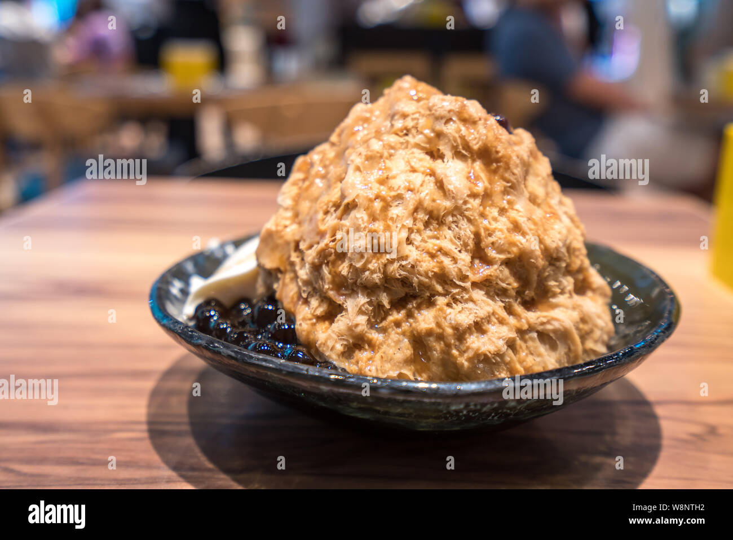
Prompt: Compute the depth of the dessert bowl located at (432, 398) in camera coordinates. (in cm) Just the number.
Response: 33.3

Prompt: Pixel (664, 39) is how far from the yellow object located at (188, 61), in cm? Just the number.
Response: 87.0

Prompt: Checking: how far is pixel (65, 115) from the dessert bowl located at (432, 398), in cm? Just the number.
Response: 121.8

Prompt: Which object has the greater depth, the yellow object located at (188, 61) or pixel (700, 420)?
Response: yellow object located at (188, 61)

